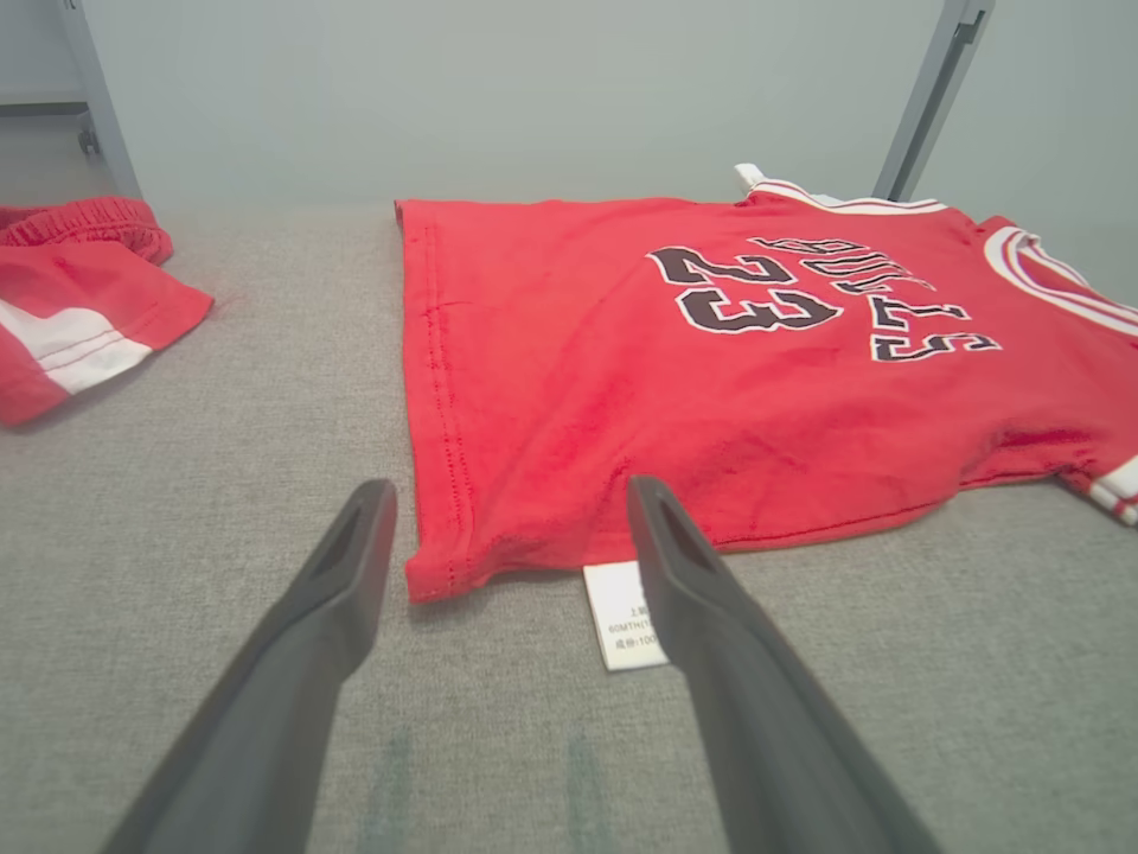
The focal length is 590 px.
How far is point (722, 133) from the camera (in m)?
0.702
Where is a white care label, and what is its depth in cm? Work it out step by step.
Position in the image: (613, 582)
Edge pixels: (610, 563), (637, 667)
Span in the image = sqrt((637 - 610)^2 + (667 - 563)^2) = 107 px
Real span: about 3.0 cm
Distance from the camera = focal length * real span / span in the image = 590 * 3.0 / 107 = 16.5 cm
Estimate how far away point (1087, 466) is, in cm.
21.5
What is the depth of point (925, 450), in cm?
21.0
